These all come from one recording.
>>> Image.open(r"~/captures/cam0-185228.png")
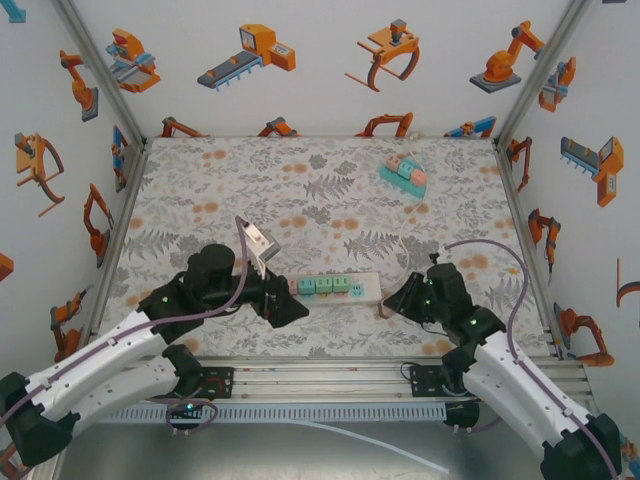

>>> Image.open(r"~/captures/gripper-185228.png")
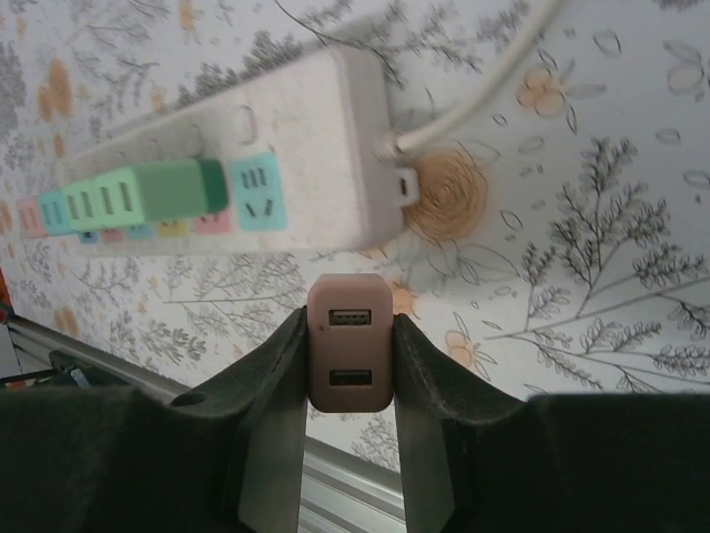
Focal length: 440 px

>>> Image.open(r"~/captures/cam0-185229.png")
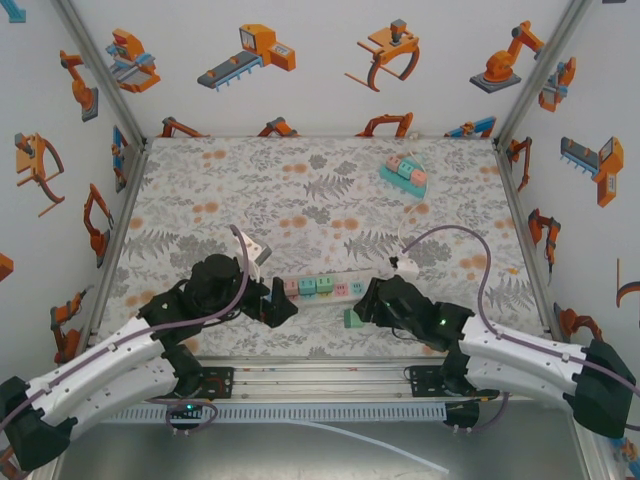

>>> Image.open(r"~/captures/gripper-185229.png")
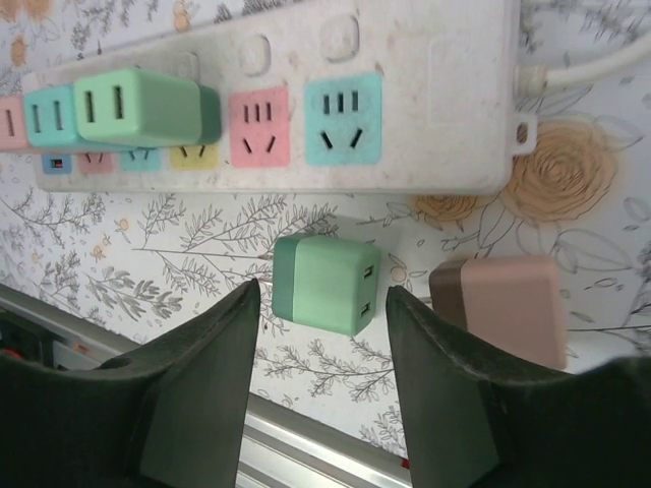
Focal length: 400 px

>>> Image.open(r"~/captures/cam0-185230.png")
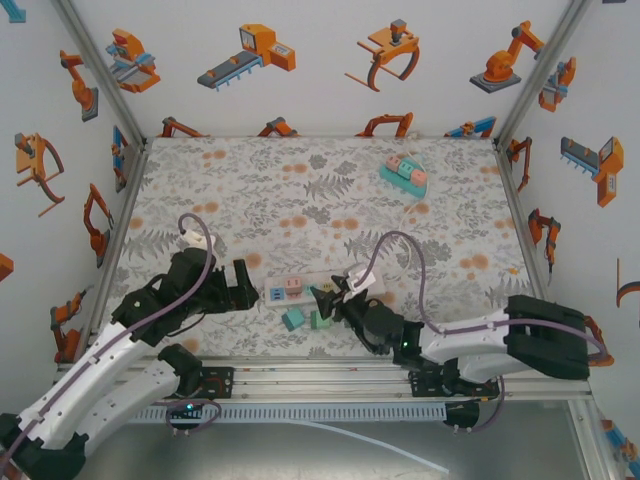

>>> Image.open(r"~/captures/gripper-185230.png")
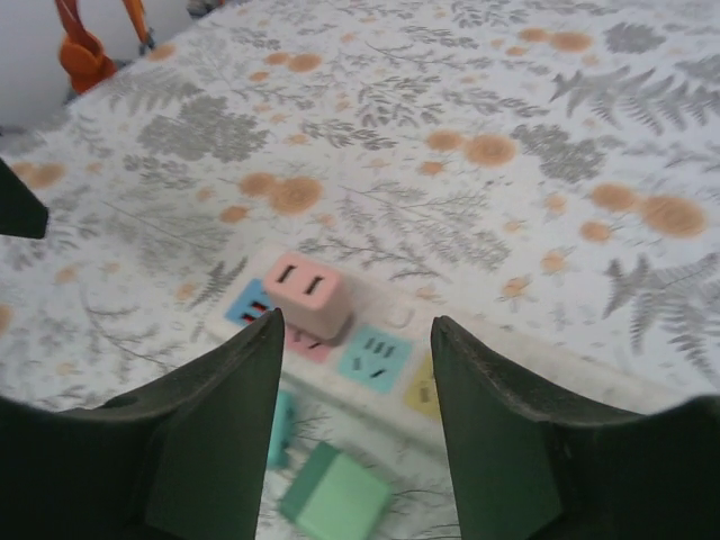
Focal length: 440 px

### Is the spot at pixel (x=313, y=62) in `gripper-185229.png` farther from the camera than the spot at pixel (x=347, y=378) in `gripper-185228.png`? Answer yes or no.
Yes.

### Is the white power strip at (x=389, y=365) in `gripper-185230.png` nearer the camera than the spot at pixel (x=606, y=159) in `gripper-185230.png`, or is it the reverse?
white power strip at (x=389, y=365) in `gripper-185230.png`

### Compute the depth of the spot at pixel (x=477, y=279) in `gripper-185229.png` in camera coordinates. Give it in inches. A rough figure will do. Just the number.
6

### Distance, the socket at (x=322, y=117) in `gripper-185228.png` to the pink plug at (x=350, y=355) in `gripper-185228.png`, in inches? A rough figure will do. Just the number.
4

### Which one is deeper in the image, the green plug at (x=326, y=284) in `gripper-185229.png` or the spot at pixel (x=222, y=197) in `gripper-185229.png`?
spot at pixel (x=222, y=197) in `gripper-185229.png`

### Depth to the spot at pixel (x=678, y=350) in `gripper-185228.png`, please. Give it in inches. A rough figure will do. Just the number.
6

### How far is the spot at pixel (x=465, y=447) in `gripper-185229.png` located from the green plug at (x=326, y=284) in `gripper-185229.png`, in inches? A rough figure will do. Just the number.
5

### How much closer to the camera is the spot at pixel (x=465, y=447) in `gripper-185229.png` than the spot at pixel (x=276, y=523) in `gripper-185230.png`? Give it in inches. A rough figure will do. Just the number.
7

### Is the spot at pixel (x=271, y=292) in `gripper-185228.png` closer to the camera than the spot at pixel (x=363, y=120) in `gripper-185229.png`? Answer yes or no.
No.

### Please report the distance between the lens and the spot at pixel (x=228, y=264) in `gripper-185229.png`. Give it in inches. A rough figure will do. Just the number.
10

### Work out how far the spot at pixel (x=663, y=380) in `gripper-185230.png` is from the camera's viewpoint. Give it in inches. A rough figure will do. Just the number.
10

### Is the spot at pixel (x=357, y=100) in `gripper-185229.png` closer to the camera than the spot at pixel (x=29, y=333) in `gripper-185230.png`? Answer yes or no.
Yes.

